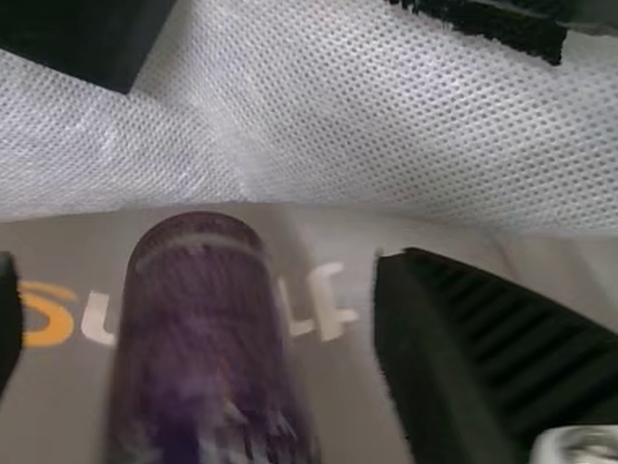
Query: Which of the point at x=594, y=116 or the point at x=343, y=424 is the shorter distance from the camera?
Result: the point at x=594, y=116
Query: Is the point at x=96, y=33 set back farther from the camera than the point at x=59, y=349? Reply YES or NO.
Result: NO
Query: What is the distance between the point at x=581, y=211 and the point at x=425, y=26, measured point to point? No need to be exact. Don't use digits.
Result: forty-one millimetres
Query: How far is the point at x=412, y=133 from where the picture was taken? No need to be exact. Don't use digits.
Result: one hundred fifteen millimetres
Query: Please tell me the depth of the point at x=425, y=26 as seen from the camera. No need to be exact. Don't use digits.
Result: one hundred two millimetres
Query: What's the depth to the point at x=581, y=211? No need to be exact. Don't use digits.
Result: one hundred twelve millimetres
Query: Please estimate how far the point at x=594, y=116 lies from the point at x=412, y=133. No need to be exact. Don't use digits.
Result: twenty-nine millimetres
